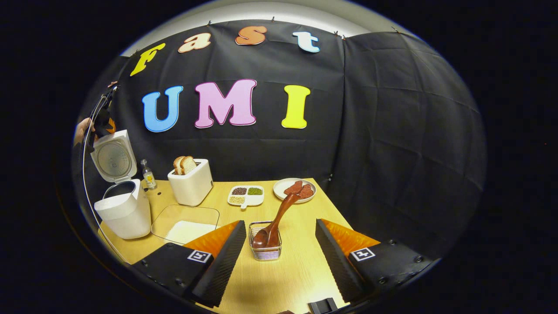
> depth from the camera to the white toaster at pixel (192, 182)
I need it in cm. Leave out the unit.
46.6
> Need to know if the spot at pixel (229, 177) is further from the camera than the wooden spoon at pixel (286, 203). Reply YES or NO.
YES
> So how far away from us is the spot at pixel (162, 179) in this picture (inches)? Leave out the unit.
27.2
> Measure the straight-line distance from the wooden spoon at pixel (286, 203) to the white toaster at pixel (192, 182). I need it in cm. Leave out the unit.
38.8
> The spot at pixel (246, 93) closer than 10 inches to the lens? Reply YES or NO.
NO
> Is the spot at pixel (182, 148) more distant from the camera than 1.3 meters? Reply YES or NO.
NO
